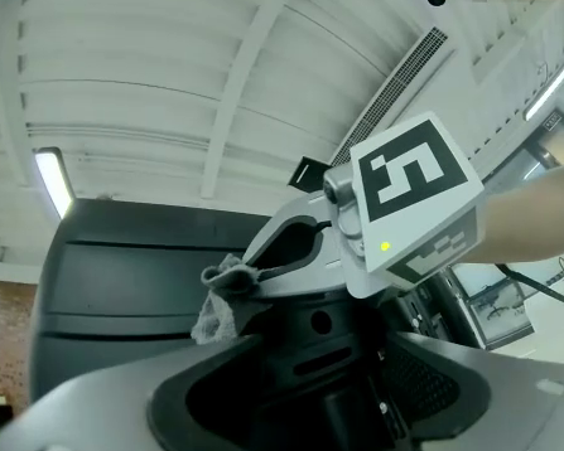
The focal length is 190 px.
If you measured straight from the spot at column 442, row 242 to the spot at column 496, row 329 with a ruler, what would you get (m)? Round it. 4.53 meters
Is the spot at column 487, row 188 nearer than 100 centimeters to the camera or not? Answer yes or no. No
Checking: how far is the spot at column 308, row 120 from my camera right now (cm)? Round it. 148 centimeters
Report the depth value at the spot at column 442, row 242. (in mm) 74 millimeters
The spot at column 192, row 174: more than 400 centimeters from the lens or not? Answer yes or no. No
